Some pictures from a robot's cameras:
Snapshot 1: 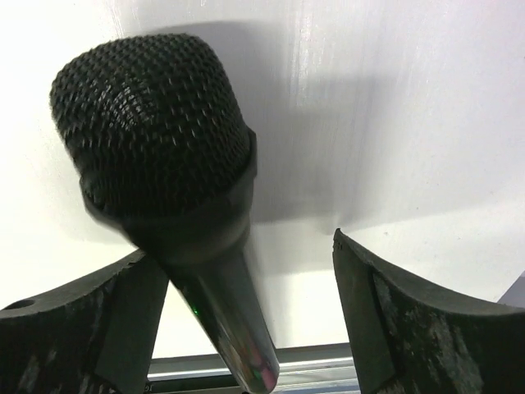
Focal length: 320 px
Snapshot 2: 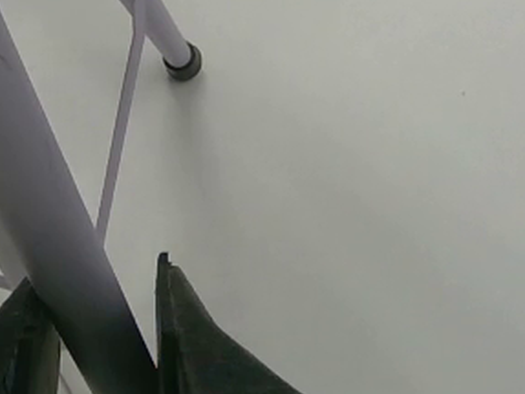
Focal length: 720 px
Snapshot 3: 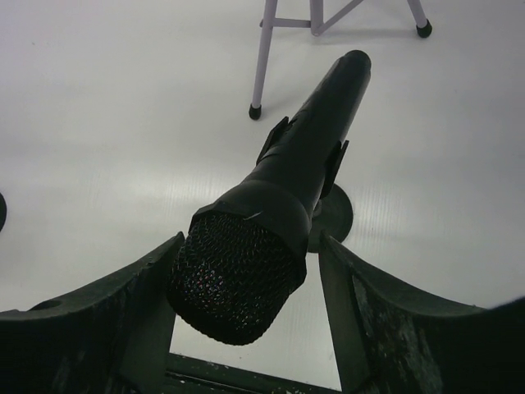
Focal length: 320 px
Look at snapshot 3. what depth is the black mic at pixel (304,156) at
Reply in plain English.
Seen from the camera, the black mic at pixel (304,156) lies at a depth of 15.4 centimeters.
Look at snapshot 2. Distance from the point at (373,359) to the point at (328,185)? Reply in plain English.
Going straight from the point at (328,185) to the point at (373,359) covers 8.8 centimeters.
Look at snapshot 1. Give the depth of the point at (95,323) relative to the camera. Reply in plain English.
Measured from the camera, the point at (95,323) is 8.1 centimeters away.
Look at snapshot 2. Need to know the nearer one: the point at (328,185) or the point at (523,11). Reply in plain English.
Between the point at (328,185) and the point at (523,11), the one more in the foreground is the point at (328,185).
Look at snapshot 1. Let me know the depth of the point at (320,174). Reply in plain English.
From where the picture was taken, the point at (320,174) is about 13.2 centimeters away.
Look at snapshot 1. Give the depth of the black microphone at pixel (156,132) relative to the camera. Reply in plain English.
Measured from the camera, the black microphone at pixel (156,132) is 7.6 centimeters away.
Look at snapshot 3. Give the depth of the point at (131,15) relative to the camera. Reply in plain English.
The estimated depth of the point at (131,15) from the camera is 59.0 centimeters.
